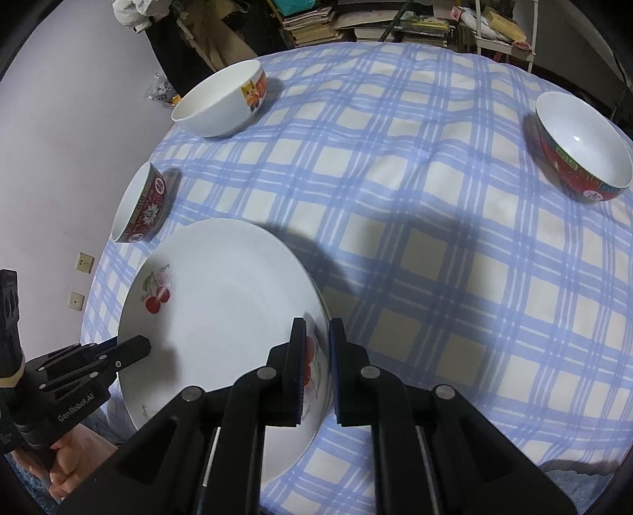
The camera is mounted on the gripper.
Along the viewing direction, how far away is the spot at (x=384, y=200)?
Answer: The camera is 0.171 metres from the spot at (x=384, y=200).
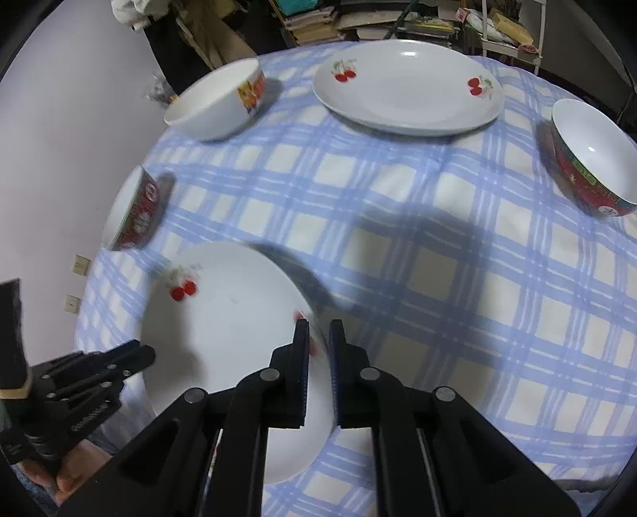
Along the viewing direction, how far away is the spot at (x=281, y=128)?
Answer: The camera is 0.216 metres from the spot at (x=281, y=128).
